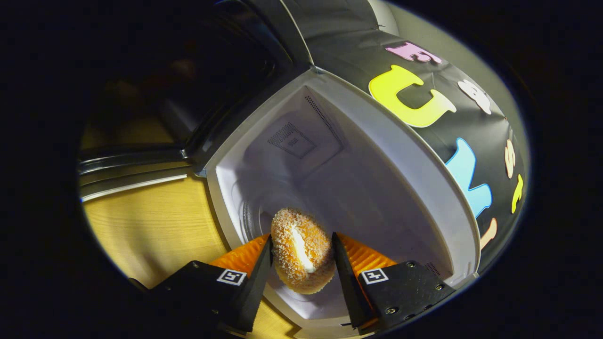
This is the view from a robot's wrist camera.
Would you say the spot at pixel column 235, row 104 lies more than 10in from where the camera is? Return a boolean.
false
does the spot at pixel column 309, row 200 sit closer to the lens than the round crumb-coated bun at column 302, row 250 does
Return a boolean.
false
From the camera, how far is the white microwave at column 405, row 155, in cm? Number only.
8.8
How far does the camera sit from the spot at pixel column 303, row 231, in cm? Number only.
11.6
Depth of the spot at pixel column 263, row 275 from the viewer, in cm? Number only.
8.2
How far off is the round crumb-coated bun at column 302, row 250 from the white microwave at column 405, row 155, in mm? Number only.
111
